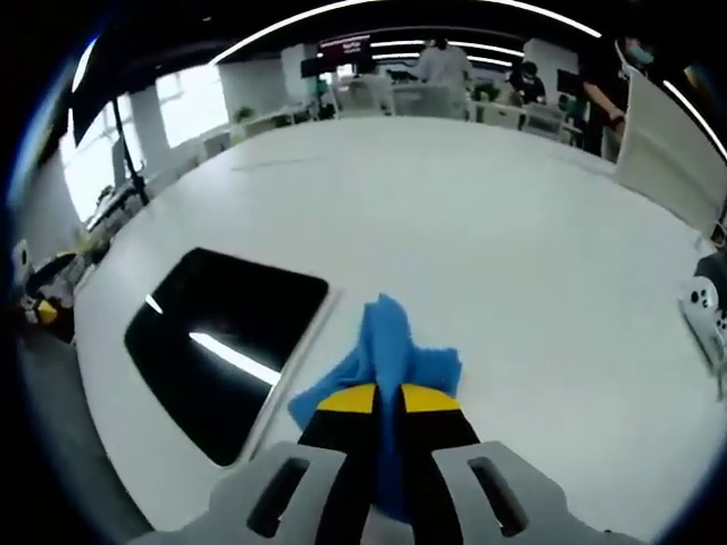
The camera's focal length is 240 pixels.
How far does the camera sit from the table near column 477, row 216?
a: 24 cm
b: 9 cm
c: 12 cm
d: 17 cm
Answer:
a
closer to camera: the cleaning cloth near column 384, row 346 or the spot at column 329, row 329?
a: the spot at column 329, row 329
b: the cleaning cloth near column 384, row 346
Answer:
b
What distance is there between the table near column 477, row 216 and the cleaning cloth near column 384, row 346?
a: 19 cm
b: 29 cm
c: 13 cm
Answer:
a
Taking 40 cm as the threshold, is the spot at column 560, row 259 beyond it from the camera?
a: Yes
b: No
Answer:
b
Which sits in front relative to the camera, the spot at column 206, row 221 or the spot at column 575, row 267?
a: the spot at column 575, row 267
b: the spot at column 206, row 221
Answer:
a
